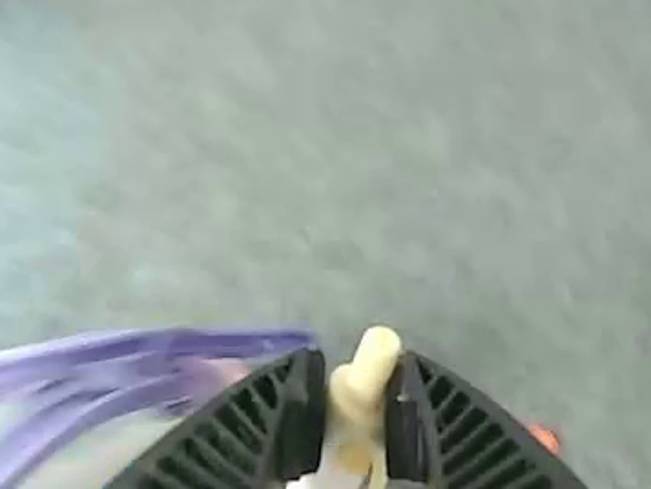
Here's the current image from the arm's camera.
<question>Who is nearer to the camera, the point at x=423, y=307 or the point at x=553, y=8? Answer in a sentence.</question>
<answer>The point at x=423, y=307 is closer to the camera.</answer>
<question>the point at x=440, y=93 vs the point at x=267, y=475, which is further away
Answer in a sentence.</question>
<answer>I think the point at x=440, y=93.</answer>
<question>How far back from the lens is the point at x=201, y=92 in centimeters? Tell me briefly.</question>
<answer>Roughly 49.7 cm from the viewpoint.</answer>
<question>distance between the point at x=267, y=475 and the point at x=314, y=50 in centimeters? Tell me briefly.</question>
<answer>About 41.0 cm apart.</answer>
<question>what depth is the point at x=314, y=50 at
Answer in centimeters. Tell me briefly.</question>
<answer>Close to 49.0 cm.</answer>
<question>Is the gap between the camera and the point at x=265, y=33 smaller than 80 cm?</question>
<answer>yes</answer>
